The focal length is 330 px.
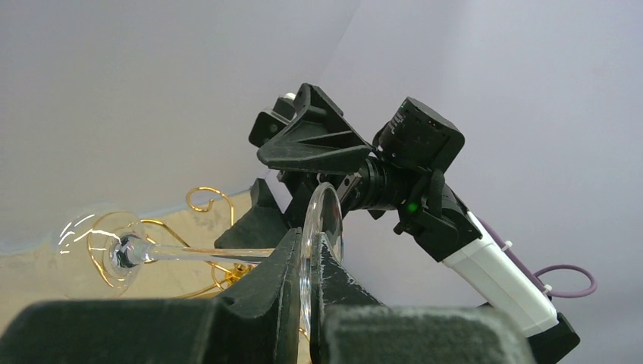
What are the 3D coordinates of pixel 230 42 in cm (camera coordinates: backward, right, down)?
(-61.1, -18.2, -26.9)

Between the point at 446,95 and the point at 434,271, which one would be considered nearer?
the point at 446,95

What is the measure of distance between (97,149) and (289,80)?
1.495ft

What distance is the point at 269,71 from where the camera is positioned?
75.2 centimetres

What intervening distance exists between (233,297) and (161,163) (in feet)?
2.330

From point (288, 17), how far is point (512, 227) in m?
0.682

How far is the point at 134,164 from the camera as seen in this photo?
64.3 cm

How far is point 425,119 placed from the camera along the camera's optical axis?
0.299m

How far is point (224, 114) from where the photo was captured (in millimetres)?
741

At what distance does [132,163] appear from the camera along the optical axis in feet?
2.089

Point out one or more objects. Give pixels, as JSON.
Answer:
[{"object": "clear stemmed wine glass", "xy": [101, 251]}]

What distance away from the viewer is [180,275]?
69.4cm

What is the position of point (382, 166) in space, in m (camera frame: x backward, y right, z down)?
(-0.323, 0.055, -0.018)

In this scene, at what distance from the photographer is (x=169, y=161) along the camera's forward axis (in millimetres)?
708

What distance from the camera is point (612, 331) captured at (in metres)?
0.681

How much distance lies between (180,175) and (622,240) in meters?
0.957

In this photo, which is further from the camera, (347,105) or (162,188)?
(347,105)

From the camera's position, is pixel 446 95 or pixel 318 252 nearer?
pixel 318 252
